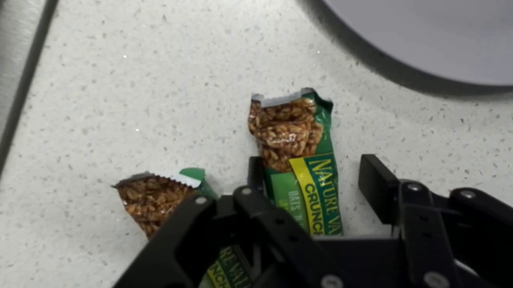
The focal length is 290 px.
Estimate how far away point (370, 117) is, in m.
0.177
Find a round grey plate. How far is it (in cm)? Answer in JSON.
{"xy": [447, 36], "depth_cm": 16.8}
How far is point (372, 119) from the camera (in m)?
0.178
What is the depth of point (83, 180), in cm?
17.7
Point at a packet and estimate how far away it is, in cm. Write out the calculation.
Location: (289, 119)
Endpoints: (264, 166), (335, 160)
Size in pixels = √((335 - 264)² + (166 - 160)²) = 71 px
Physical size ≈ 3.8 cm
Depth = focal length · physical size / size in pixels = 290 · 3.8 / 71 = 15.5 cm
